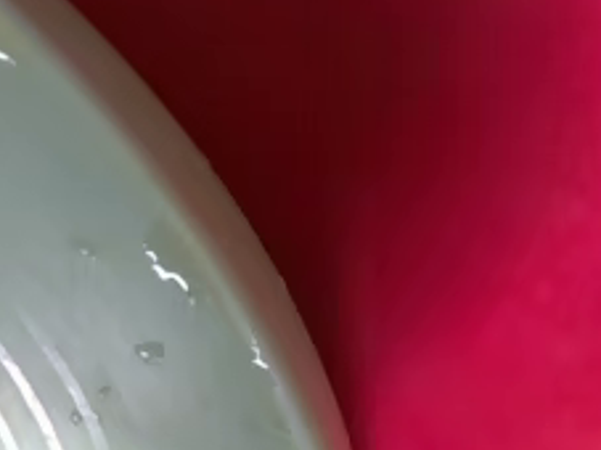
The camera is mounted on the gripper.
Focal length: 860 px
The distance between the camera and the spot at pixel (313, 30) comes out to 8.3cm.
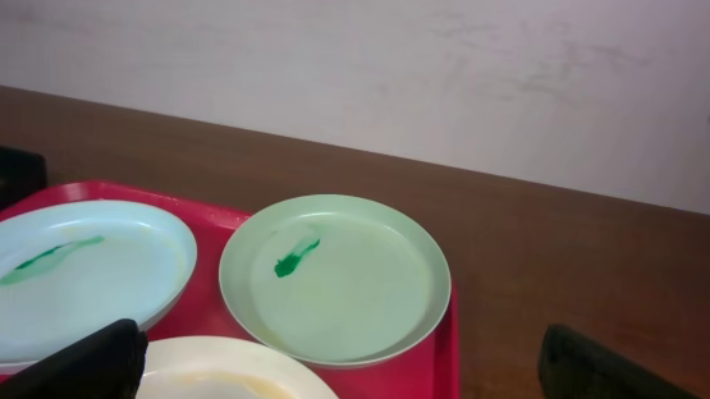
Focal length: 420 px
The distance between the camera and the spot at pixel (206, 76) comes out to 63.0cm.
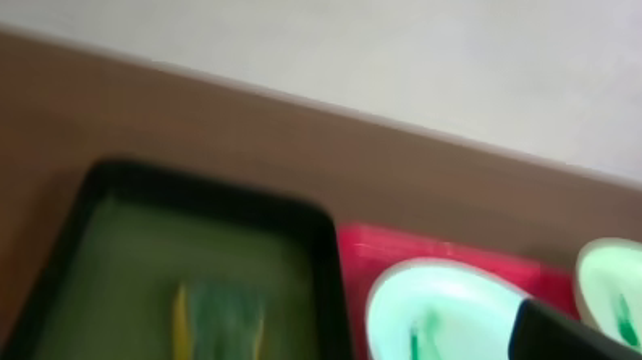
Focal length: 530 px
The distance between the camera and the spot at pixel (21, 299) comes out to 30.7cm.
